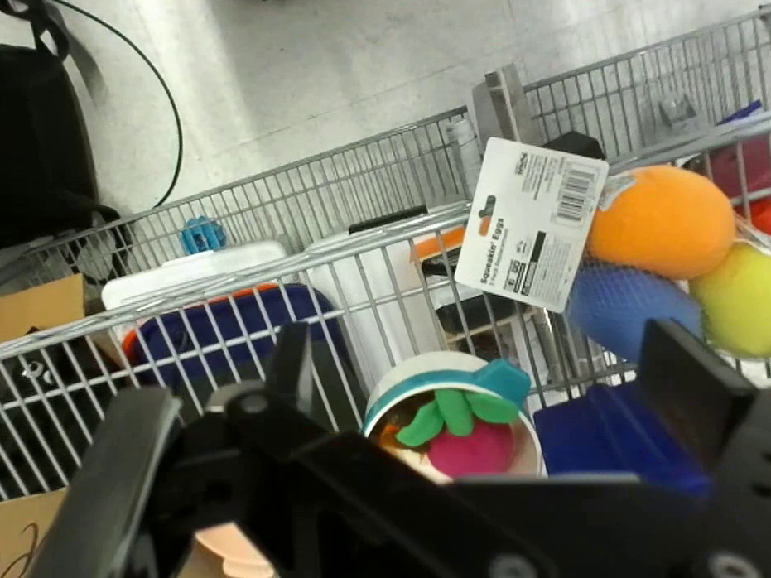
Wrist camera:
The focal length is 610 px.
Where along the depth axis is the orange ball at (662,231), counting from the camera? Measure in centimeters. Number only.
35.7
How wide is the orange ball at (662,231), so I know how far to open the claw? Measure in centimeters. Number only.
7.8
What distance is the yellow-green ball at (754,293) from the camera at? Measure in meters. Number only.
0.364
